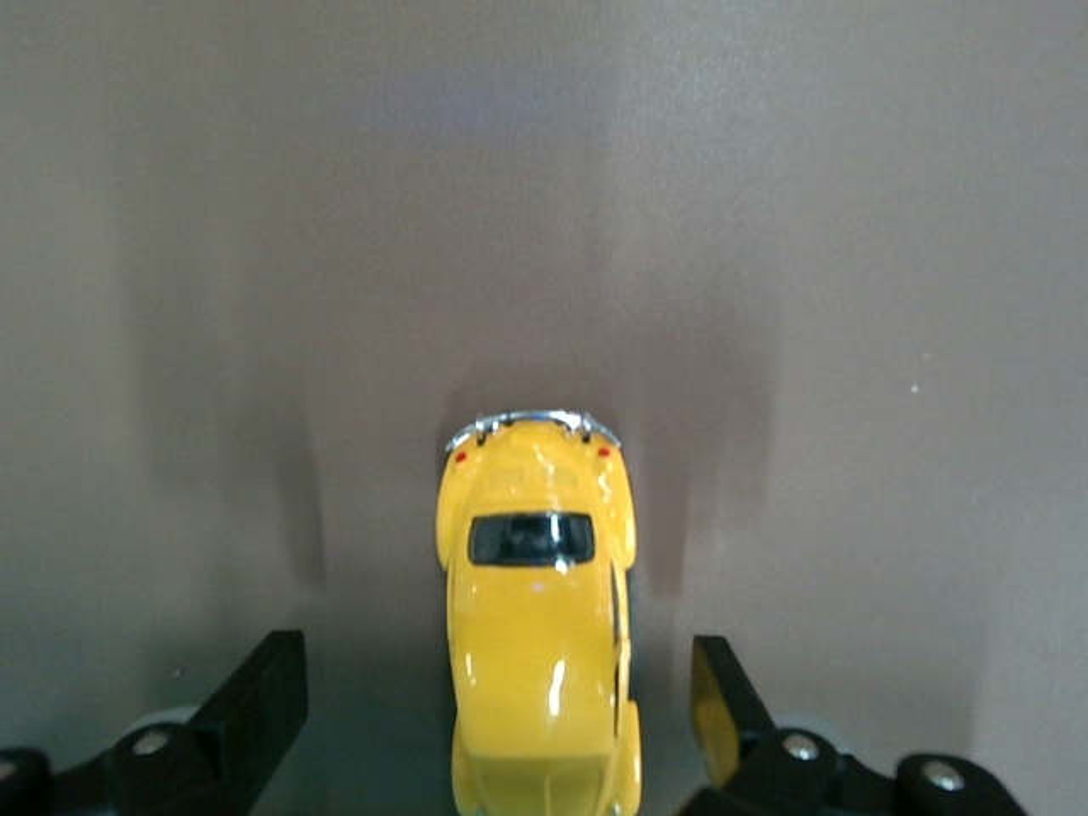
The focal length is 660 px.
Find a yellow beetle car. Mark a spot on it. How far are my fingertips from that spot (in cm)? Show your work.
Where the fingertips would meet: at (504, 650), depth ≈ 16.4 cm
Yellow beetle car: at (534, 522), depth ≈ 13.7 cm
Ahead = object depth − fingertip depth = 13.7 − 16.4 = -2.7 cm
Right of the fingertips ≈ 0.8 cm
Down from the fingertips ≈ -3.6 cm
Total distance = √(ahead² + right² + down²) = √((-2.7)² + 0.8² + (-3.6)²) = 4.6 cm
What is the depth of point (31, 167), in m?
0.155
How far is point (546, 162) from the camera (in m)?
0.153
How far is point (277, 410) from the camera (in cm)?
16.4
